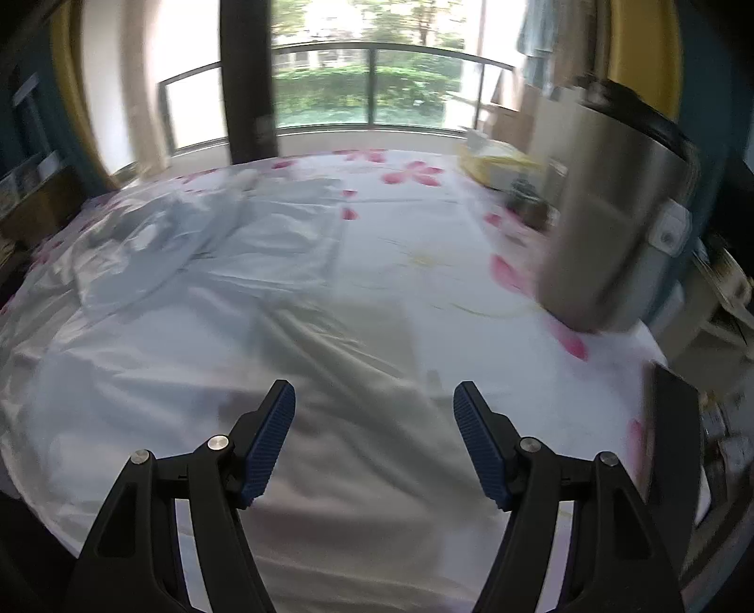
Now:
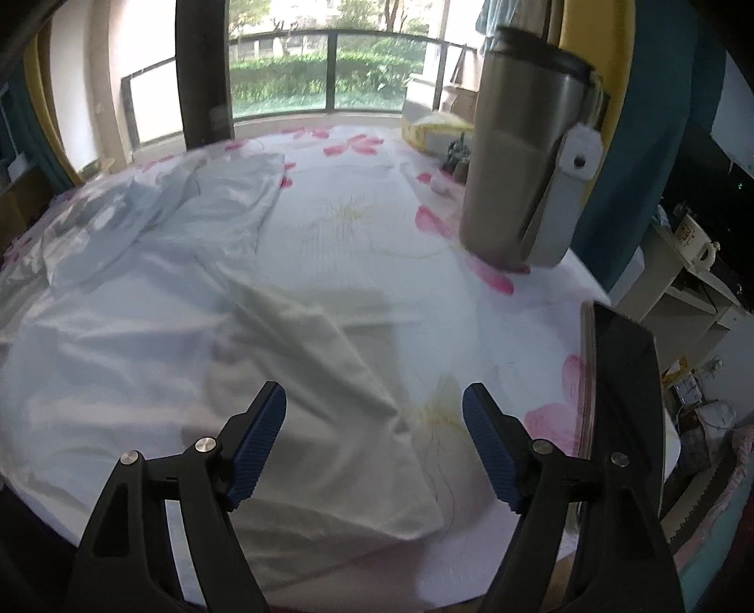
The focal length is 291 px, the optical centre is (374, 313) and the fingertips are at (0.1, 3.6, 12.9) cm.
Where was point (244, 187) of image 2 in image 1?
[305, 218]
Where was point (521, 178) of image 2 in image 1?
[608, 245]
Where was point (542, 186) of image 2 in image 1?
[629, 255]
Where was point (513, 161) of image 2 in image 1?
[602, 226]
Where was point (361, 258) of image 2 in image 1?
[441, 315]
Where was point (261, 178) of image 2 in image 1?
[322, 208]
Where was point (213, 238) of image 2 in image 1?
[277, 279]
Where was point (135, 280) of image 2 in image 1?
[184, 316]
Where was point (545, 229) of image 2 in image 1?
[628, 300]
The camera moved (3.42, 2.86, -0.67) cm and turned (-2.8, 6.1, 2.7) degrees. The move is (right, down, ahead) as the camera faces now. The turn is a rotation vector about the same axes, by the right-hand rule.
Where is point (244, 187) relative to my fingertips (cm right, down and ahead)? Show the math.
In image 1: (305, 218)
Lens distortion: too large to triangulate
Estimated depth ≈ 26.1 cm
Right of the camera ≈ -13.5 cm
Down from the camera ≈ -13.1 cm
From the fingertips = (right, down, depth) - fingertips = (-13.5, -13.1, 26.1) - (0.1, 3.6, 12.9) = (-13.6, -16.7, 13.2) cm
Between the fingers? no
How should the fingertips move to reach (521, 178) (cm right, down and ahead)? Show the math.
In image 1: (608, 245)
Lens distortion: too large to triangulate
Estimated depth ≈ 14.2 cm
Right of the camera ≈ 8.7 cm
Down from the camera ≈ -7.9 cm
From the fingertips = (right, down, depth) - fingertips = (8.7, -7.9, 14.2) - (0.1, 3.6, 12.9) = (8.6, -11.5, 1.3) cm
Between the fingers? no
